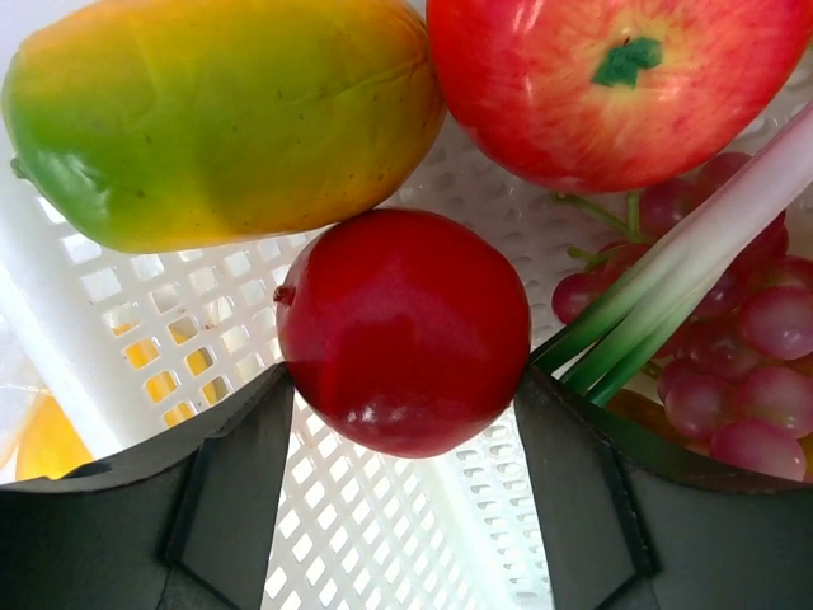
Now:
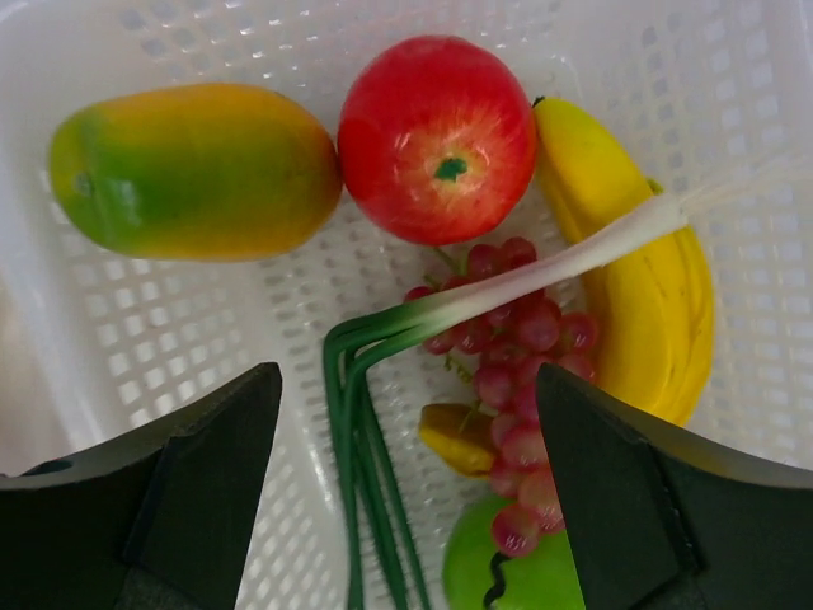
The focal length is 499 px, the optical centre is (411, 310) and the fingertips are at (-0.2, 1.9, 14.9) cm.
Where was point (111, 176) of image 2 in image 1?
[44, 150]
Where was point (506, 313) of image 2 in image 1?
[725, 289]
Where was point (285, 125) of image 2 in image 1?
[315, 12]
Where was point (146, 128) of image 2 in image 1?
[75, 61]
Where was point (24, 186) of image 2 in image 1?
out of view
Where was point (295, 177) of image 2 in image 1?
[338, 93]
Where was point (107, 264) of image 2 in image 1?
[131, 260]
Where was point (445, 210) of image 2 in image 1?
[613, 143]
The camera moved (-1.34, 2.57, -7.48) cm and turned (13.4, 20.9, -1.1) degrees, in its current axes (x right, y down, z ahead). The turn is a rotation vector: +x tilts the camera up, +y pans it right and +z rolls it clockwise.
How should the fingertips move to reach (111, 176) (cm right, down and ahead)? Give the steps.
In image 1: (44, 150)
Lens distortion: small
Without the rotation = (44, 150) rotated by (-13.4, -20.9, 1.1) degrees = (-314, 218)
Disparity in x = -314 - 111 = -425 px
Pixels from centre = -314 - 411 = -725 px
Depth = (focal length · move right - pixels from centre · move ahead) / disparity = (499 · (-1.34) - (-725) · (-7.48)) / (-425) = (-668.66 - 5423) / (-425) = -6091.66 / (-425) = 14.3 cm
Right of the camera = (x - centre x) · depth / focal length = (111 - 411) · 14.3 / 499 = -8.6 cm
Down from the camera = (y - centre y) · depth / focal length = (176 - 310) · 14.3 / 499 = -3.8 cm
From the fingertips = (right, down, depth) - fingertips = (-8.6, -3.8, 14.3) - (-0.2, 1.9, 14.9) = (-8.4, -5.7, -0.6) cm
Is that point where the fingertips would close? no
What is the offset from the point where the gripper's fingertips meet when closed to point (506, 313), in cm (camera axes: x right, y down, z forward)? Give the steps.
In image 1: (725, 289)
Lens distortion: small
Without the rotation = (725, 289) rotated by (-13.4, -20.9, 1.1) degrees = (512, 407)
Disparity in y = 407 - 313 = 94 px
Pixels from centre = 407 - 310 = 97 px
Depth = (focal length · move down - pixels from centre · move ahead) / disparity = (499 · 2.57 - 97 · (-7.48)) / 94 = (1282.43 - (-725.56)) / 94 = 2007.99 / 94 = 21.4 cm
Right of the camera = (x - centre x) · depth / focal length = (506 - 411) · 21.4 / 499 = 4.1 cm
Down from the camera = (y - centre y) · depth / focal length = (313 - 310) · 21.4 / 499 = 0.1 cm
From the fingertips = (right, down, depth) - fingertips = (4.1, 0.1, 21.4) - (-0.2, 1.9, 14.9) = (4.3, -1.8, 6.5) cm
Is that point where the fingertips would close? no
